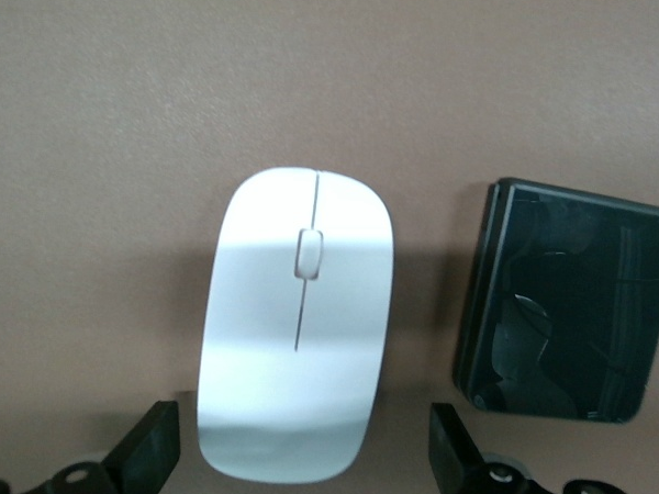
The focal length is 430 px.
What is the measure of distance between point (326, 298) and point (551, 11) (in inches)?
5.20

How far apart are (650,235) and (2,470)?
25.4cm

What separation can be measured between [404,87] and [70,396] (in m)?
0.17

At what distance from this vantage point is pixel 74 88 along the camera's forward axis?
142 millimetres

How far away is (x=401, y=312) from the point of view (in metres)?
0.16

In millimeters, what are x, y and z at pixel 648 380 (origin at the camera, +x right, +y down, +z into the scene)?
(136, 57, 178)

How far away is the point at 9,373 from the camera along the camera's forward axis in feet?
0.50

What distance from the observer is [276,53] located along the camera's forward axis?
5.78 inches

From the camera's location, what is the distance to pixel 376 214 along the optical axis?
14.2cm

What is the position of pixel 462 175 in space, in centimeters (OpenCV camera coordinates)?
(5.0, -2.7, 15.9)

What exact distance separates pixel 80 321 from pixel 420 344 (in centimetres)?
12.6

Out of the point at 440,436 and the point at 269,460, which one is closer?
the point at 440,436

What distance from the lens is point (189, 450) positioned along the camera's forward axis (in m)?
0.16

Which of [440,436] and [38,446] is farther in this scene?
[38,446]

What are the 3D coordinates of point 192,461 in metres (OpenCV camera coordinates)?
(-0.053, 0.084, 0.164)

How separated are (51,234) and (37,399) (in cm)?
6.1

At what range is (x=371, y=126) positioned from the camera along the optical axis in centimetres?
15.3

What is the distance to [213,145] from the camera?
0.15 metres

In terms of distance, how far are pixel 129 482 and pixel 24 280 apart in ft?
0.27

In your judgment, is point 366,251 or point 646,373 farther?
point 646,373

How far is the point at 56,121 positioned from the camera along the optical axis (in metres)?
0.14
